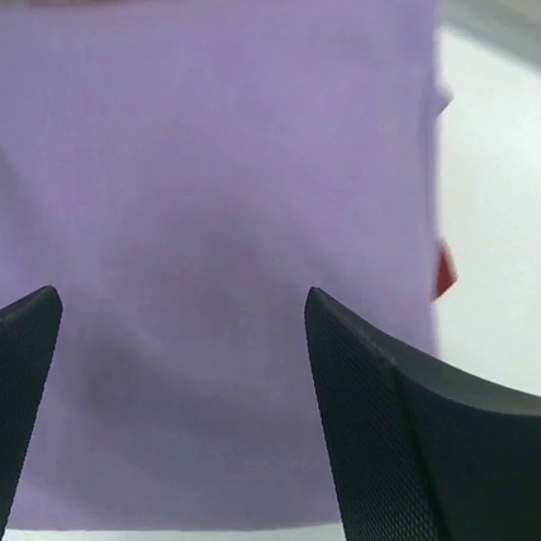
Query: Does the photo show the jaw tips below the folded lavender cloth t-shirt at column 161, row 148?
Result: Yes
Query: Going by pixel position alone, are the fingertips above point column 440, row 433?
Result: Yes
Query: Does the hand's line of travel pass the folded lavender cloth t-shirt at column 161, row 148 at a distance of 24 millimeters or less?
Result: Yes
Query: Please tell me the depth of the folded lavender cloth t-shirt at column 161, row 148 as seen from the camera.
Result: 200 millimeters
